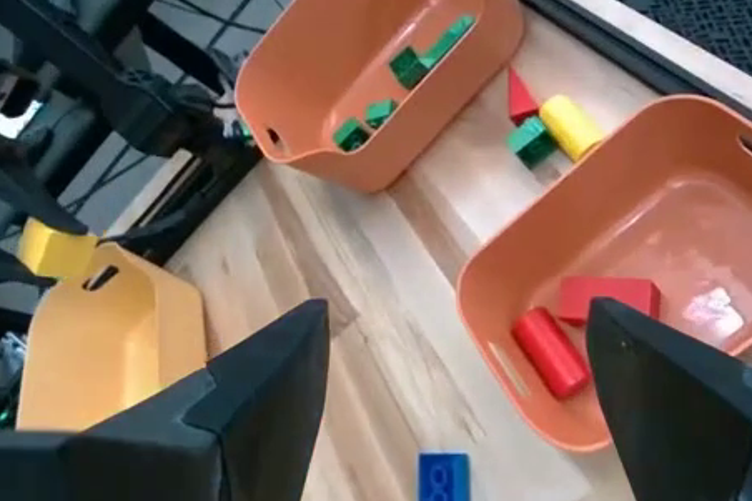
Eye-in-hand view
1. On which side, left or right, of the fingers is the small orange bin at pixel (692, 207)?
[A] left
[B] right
[B]
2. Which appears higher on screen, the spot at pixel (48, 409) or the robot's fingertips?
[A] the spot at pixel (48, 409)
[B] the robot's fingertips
[B]
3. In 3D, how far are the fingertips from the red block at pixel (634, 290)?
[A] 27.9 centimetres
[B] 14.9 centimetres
[A]
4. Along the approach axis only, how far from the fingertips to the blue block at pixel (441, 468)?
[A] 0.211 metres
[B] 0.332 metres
[A]
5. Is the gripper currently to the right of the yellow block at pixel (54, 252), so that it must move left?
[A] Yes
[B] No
[A]
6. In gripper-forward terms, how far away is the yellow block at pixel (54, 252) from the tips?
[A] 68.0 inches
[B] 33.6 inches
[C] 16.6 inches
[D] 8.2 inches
[D]
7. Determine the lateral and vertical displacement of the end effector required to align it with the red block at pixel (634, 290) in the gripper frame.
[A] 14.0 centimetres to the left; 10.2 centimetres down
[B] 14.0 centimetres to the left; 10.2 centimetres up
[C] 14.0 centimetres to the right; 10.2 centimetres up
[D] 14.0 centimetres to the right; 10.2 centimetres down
[D]
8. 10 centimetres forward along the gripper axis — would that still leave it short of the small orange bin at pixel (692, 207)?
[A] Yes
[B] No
[A]
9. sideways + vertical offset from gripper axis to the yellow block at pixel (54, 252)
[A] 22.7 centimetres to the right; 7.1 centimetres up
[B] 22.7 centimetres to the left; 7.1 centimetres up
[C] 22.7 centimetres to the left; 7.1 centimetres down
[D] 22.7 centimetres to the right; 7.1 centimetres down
[C]
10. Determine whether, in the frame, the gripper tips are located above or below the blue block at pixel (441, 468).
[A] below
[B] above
[B]
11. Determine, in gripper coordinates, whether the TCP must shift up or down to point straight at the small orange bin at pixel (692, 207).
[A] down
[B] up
[A]
